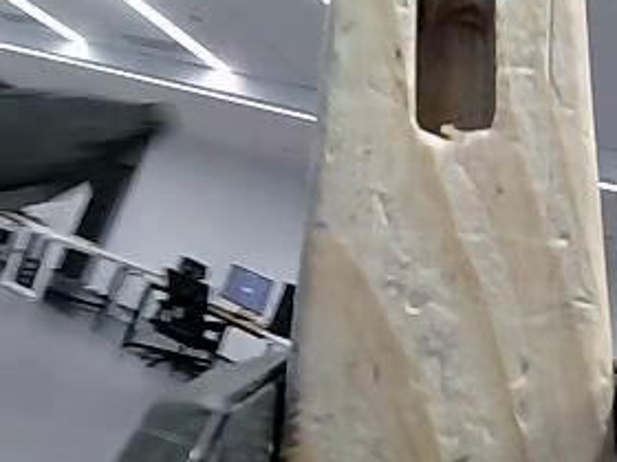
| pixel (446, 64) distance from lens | 102 millimetres |
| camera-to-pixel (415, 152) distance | 90 millimetres |
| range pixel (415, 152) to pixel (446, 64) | 20 millimetres |
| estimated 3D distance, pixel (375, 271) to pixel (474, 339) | 15 millimetres |
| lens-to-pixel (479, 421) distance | 75 millimetres |
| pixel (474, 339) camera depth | 79 millimetres |
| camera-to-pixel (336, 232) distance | 88 millimetres |
